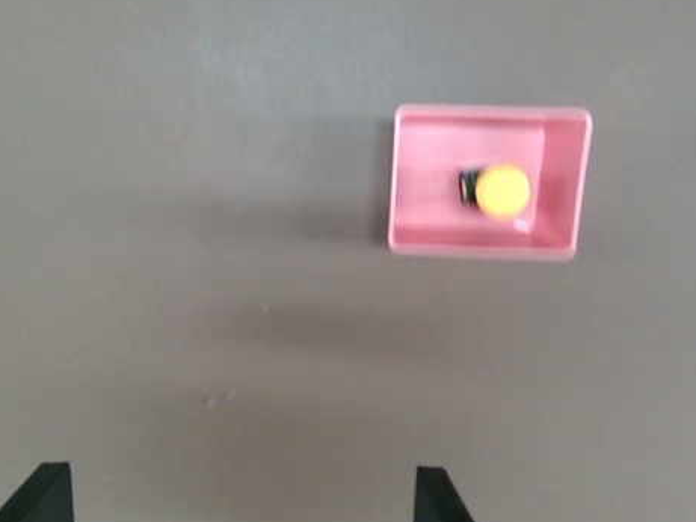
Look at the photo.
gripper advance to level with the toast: not in this picture
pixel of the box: column 420, row 175
